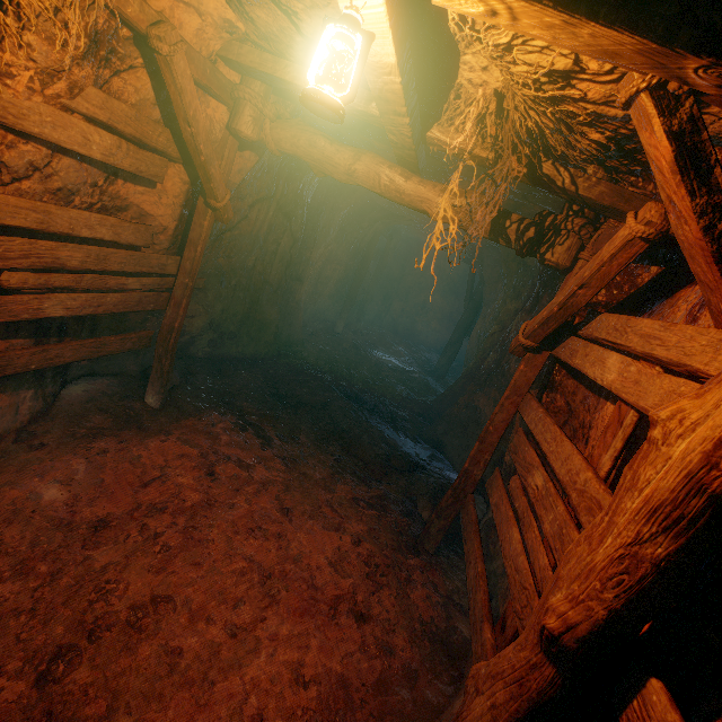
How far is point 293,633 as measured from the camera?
3.01 metres

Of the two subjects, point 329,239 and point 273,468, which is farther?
point 329,239

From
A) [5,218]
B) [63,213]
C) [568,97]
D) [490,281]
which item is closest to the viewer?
[568,97]

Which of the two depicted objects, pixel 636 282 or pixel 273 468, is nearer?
pixel 636 282

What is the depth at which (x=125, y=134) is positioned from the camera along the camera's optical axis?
3285 millimetres

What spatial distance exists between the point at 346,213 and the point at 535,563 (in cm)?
1005

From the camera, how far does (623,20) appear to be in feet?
4.33

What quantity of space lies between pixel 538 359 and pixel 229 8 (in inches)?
169

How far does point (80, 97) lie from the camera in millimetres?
2811

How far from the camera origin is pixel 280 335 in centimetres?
953

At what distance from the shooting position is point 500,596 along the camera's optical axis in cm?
369

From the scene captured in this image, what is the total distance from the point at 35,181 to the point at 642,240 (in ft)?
15.2

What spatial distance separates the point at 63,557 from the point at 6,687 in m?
0.88

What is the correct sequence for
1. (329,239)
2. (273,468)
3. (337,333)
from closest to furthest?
1. (273,468)
2. (329,239)
3. (337,333)

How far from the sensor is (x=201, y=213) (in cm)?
436

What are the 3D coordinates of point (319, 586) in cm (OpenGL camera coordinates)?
(-40, -216, -347)

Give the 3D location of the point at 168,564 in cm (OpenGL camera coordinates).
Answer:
(-165, -174, -309)

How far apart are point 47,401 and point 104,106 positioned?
10.7ft

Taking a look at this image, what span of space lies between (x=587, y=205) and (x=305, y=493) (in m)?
4.34

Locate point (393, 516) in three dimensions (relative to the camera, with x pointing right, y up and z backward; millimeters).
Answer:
(427, -2059, -4793)

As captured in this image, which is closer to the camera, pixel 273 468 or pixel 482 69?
pixel 482 69

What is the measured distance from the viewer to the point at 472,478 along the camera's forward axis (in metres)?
4.13

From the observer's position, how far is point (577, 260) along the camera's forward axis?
3.60 meters
